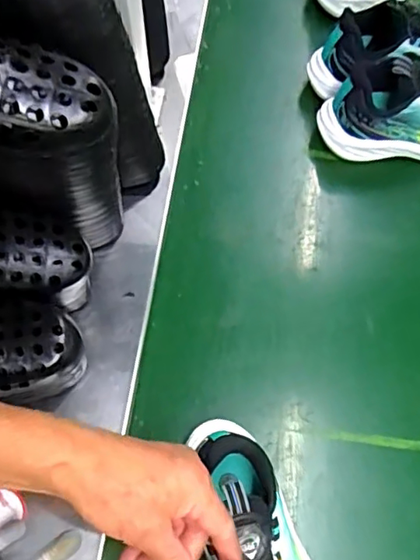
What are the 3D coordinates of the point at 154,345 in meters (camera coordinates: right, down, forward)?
(-0.056, 0.067, 0.571)

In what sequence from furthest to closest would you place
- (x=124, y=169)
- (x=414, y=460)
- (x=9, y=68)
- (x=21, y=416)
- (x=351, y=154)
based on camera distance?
1. (x=351, y=154)
2. (x=124, y=169)
3. (x=414, y=460)
4. (x=9, y=68)
5. (x=21, y=416)

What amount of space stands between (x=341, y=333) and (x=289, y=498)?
181 mm

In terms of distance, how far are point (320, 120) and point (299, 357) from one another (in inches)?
11.22

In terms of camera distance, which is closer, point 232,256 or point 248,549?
point 248,549

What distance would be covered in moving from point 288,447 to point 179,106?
0.416 meters

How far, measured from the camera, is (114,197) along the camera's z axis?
0.528 meters

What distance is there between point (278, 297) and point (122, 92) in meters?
0.252

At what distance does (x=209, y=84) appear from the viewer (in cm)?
73.1

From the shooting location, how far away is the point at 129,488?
349 mm

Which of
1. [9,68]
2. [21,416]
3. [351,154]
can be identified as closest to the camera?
[21,416]

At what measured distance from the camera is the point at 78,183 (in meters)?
0.464

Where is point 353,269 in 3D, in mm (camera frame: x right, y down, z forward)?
(159, -11, 626)

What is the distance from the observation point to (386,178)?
677 mm

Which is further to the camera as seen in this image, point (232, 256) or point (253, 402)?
point (232, 256)

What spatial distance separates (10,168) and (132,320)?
195 mm

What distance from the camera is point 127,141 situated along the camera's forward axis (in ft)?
1.871

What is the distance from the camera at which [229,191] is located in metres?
0.673

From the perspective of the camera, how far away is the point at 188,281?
61.5 cm

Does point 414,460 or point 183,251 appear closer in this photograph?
point 414,460

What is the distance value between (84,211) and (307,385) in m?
0.274

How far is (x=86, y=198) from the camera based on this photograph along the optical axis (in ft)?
1.627

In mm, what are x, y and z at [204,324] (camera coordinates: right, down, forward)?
(-6, 48, 591)
